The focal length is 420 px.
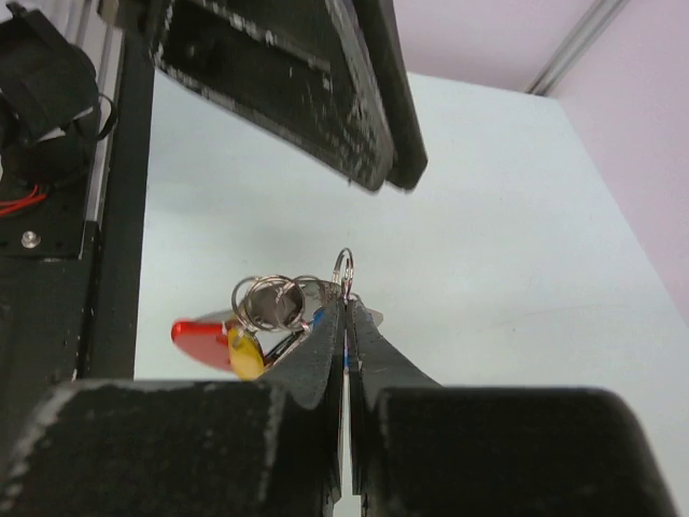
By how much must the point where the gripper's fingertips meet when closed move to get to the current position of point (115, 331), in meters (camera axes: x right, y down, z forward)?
(-0.198, 0.043, 0.207)

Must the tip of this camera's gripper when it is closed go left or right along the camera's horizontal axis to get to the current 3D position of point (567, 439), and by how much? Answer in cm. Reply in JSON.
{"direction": "right", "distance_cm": 1.8}

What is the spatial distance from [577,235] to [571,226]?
0.051 feet

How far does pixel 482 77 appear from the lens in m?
0.777

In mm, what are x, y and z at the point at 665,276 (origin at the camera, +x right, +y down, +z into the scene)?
(473, 23, 622)

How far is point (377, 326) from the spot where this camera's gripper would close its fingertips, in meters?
0.289

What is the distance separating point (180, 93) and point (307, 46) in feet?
1.521

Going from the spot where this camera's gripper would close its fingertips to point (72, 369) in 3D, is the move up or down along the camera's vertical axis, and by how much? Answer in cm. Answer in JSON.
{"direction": "down", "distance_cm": 6.8}

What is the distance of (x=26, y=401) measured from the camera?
0.306 m

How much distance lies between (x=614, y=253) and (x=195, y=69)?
25.88 inches

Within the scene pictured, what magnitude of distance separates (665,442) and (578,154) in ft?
1.536

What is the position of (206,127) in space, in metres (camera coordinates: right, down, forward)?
(-0.171, -0.159, 0.501)

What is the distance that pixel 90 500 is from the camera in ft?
0.097

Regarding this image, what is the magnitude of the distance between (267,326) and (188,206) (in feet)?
1.025

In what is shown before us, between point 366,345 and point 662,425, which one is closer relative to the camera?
point 366,345

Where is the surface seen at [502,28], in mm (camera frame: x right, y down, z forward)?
(254, -387, 693)

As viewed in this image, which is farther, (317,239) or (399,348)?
(317,239)

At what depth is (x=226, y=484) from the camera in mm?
30

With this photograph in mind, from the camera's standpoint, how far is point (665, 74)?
61.4 centimetres

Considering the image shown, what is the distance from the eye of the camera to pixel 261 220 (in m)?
0.458

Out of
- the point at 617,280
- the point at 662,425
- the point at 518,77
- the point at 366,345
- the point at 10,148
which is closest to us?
the point at 366,345

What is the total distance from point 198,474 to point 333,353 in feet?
0.213

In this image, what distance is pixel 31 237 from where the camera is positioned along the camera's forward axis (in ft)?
1.181

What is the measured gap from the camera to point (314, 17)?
0.119 m

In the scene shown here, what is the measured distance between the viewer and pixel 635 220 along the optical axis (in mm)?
665

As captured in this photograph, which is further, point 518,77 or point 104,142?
point 518,77

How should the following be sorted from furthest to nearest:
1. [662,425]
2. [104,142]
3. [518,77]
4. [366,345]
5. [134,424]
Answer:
[518,77], [662,425], [104,142], [366,345], [134,424]
